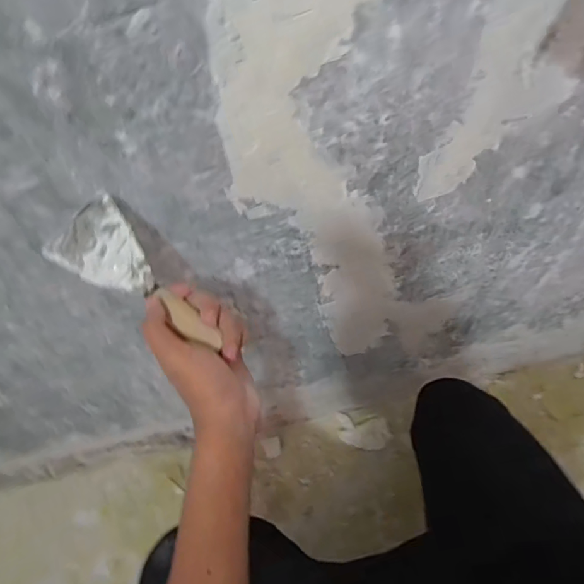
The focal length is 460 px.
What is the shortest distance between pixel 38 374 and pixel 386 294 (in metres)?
0.50

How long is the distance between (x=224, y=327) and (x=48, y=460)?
2.372 ft

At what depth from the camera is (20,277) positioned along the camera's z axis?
0.48 metres

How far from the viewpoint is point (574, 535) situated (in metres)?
0.56

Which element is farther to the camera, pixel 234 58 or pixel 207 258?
pixel 207 258

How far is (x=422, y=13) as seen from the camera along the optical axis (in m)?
0.35

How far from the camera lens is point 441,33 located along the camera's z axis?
0.37 meters

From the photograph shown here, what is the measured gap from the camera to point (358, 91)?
0.40 m

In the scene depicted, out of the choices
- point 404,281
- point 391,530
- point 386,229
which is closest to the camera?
point 386,229

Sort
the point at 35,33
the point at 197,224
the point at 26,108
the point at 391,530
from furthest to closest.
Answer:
the point at 391,530
the point at 197,224
the point at 26,108
the point at 35,33

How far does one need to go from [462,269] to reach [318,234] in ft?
0.81

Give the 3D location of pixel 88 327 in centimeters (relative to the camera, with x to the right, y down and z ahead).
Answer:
(-25.4, 4.4, 57.5)

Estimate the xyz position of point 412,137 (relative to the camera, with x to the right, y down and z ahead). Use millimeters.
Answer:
(117, -150, 448)

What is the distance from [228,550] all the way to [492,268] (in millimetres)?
522

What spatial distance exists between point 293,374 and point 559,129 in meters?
0.53

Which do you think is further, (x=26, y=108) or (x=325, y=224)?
(x=325, y=224)

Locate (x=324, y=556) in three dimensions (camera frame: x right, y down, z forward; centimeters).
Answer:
(5.9, 48.3, 84.0)

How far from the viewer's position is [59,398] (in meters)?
0.71

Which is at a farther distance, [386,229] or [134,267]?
[386,229]

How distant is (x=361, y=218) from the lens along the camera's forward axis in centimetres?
52.3

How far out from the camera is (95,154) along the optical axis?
15.40 inches

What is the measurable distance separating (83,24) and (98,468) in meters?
0.85

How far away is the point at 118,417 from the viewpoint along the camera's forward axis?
2.594ft
